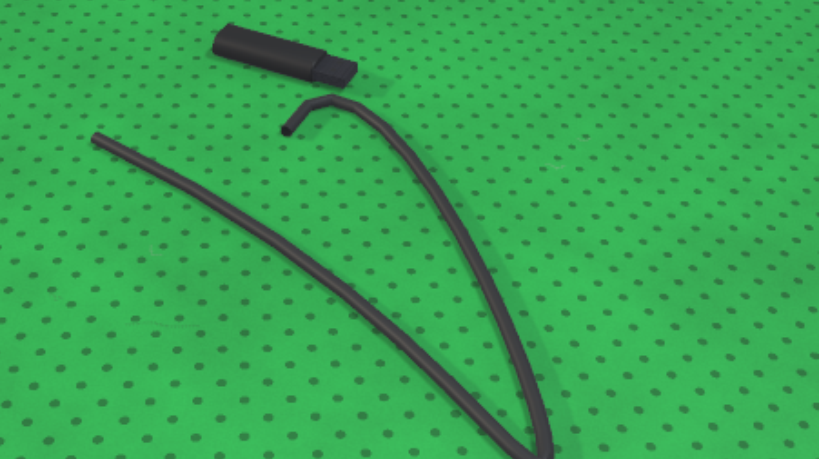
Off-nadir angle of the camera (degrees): 50
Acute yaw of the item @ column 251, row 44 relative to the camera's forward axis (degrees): 72
